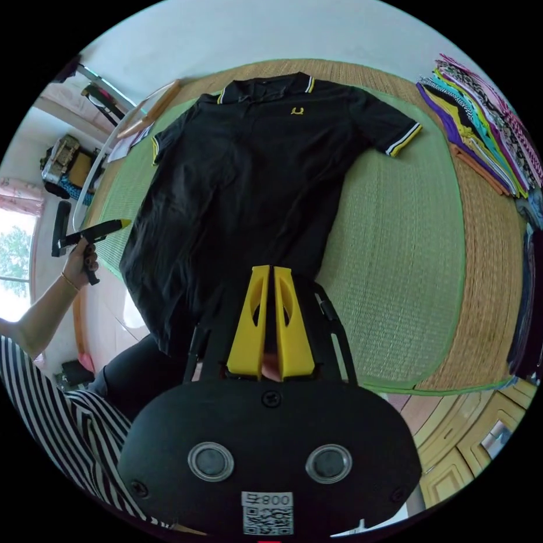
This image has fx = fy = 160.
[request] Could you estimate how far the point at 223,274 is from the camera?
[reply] 0.305 m
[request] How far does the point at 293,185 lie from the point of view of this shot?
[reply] 0.293 m
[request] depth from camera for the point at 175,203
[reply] 0.367 m
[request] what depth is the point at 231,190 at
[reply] 0.322 m
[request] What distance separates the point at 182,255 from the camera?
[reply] 0.335 m
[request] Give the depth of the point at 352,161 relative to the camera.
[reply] 0.271 m
